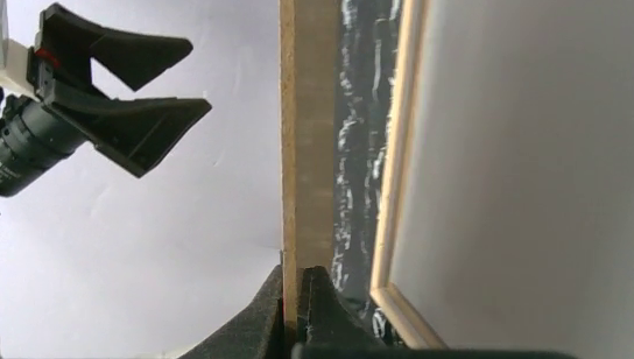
**Question:** How far away does the pale sheet near (599, 166) sit from the point where this was shot?
**Answer:** 26.0 cm.

**Question:** Can you tell how far point (526, 337) is from the camera?
**Answer:** 31.5 cm.

**Question:** how far away is point (203, 197) from the camera in this shot
**Answer:** 88.3 cm.

**Question:** Let me know the depth of point (479, 162).
**Answer:** 36.0 cm.

**Question:** What distance is point (220, 18) from the camera at?
**Answer:** 84.1 cm.

**Question:** Farther one, point (178, 134) or point (101, 302)?
**Answer:** Point (101, 302).

**Question:** Tell me the distance between the camera and point (227, 72).
**Answer:** 85.8 cm.

